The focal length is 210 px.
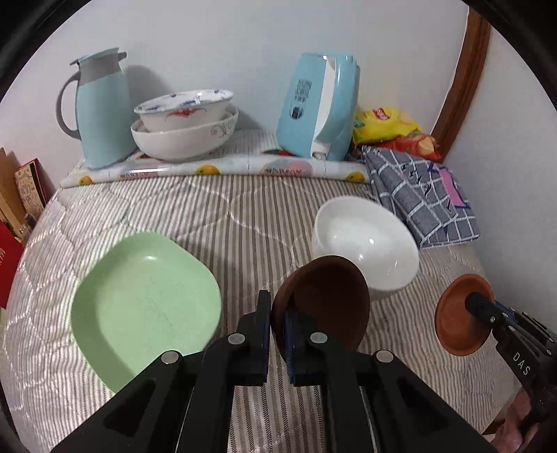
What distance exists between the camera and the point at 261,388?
0.517 ft

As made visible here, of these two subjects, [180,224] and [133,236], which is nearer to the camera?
[133,236]

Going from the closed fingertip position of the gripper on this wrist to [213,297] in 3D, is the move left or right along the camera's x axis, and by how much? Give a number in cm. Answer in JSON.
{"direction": "left", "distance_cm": 4.8}

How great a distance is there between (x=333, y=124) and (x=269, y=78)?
8.84 inches

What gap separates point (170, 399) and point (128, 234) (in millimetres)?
250

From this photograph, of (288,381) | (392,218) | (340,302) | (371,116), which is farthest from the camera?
(371,116)

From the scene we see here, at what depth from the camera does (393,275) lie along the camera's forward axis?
8.15 inches

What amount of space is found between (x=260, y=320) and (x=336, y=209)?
0.175m

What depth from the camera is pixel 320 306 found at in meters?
0.134

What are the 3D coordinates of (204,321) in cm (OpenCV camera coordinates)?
(-6.0, 6.7, 16.7)

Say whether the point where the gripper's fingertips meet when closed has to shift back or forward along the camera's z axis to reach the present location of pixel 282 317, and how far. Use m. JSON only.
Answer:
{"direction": "back", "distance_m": 0.028}

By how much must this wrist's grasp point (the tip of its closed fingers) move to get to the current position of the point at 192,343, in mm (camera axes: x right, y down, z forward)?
(-72, 52, 31)

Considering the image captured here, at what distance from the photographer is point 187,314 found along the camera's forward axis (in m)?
0.176

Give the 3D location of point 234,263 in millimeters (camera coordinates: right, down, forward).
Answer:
(-45, 23, 231)

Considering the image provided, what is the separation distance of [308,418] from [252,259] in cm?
17.7

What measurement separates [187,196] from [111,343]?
0.712 feet

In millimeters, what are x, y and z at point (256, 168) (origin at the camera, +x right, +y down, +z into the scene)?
(-28, -114, 313)

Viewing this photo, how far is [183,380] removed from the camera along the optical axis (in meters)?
0.062

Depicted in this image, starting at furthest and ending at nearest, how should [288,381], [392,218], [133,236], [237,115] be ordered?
[237,115], [392,218], [133,236], [288,381]

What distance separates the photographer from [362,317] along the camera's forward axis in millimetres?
129

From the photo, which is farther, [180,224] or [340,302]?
[180,224]

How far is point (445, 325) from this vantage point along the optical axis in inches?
4.75

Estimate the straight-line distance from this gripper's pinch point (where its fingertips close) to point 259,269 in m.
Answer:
0.101

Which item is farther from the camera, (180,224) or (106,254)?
(180,224)

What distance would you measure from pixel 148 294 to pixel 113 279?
0.046 metres

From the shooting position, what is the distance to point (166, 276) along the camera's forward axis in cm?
19.2

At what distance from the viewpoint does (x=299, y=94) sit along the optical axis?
29.4 cm
